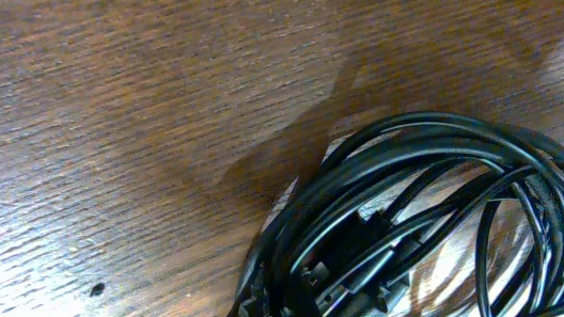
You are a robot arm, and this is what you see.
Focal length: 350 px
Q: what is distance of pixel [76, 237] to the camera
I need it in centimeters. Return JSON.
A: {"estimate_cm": 8.1}
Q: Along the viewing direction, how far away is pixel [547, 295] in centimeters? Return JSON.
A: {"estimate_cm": 11.7}
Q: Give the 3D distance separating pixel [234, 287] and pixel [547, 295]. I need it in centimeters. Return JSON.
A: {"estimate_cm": 10.7}
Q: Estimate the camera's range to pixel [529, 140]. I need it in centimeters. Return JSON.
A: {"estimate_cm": 10.7}
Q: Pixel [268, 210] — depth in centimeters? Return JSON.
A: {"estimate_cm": 9.4}
